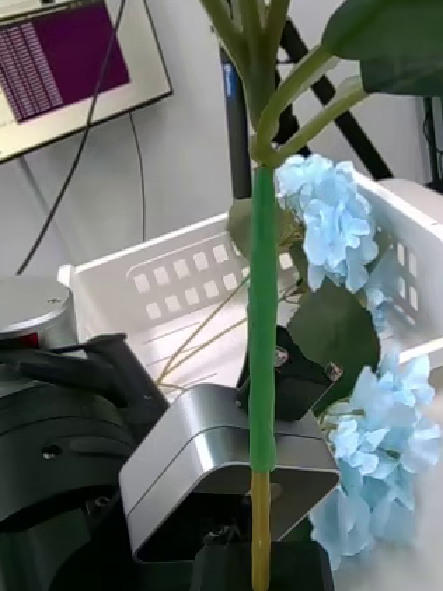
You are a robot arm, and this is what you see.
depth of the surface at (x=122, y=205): 84.4 in.
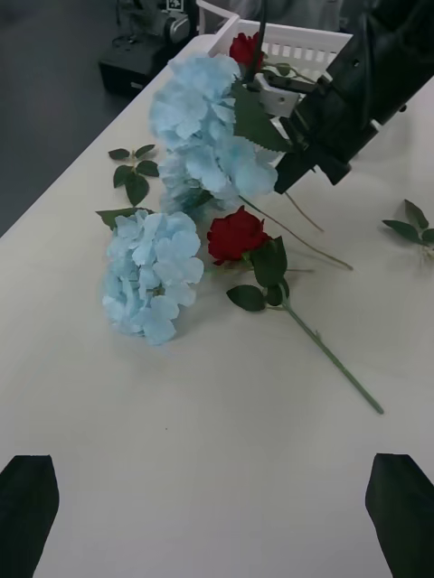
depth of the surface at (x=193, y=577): 12.3 in.
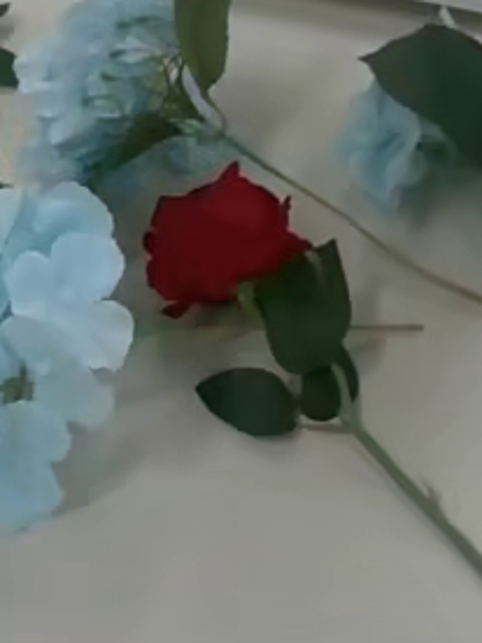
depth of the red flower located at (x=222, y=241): 18.3 in.
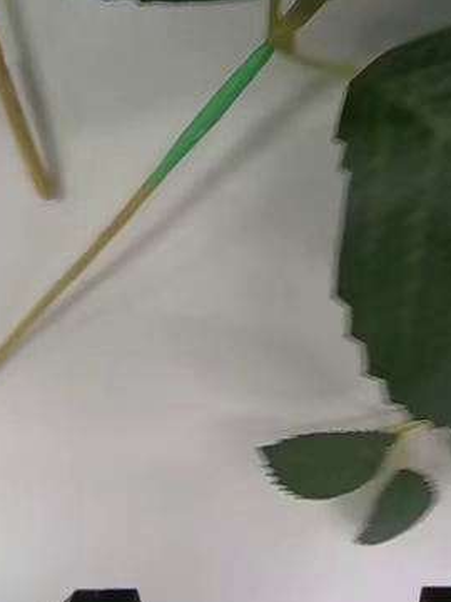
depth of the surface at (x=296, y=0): 5.5 in.
